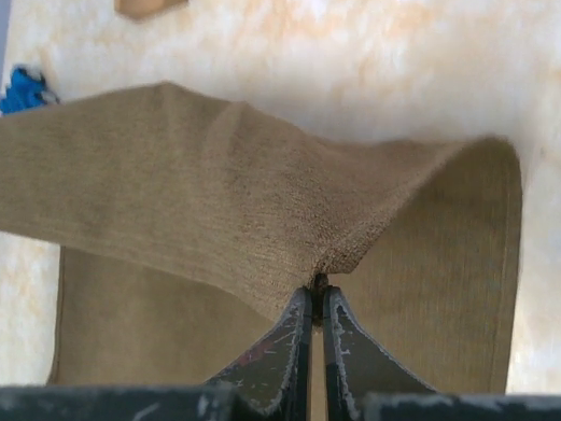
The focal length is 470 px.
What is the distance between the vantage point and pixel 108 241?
0.904ft

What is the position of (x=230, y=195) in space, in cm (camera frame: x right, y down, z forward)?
(-2.2, -0.7, 21.9)

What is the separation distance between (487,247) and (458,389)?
0.090 metres

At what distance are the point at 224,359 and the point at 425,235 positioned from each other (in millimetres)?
198

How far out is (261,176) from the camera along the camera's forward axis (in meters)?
0.214

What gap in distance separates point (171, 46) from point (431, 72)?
10.30 inches

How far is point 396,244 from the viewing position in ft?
0.974

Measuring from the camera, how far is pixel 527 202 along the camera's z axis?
0.862 ft

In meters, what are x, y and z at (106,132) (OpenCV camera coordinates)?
(-0.102, -0.045, 0.290)

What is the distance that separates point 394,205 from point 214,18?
1.016 feet

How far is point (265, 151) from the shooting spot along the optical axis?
0.737 feet

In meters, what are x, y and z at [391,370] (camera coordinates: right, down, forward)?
(0.020, 0.028, 0.080)

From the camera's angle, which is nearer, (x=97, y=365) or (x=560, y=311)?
(x=560, y=311)

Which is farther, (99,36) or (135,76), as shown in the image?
(99,36)

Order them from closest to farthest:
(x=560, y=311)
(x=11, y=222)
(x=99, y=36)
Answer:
1. (x=560, y=311)
2. (x=11, y=222)
3. (x=99, y=36)

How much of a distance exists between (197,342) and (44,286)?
0.263 m

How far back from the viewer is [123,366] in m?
0.460

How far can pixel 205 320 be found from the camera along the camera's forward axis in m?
0.398

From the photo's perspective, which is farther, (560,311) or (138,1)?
(138,1)

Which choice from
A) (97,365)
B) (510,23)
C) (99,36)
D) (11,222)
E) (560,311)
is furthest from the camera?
(99,36)

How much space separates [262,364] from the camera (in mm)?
84

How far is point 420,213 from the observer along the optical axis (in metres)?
0.292

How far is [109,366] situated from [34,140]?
0.826ft
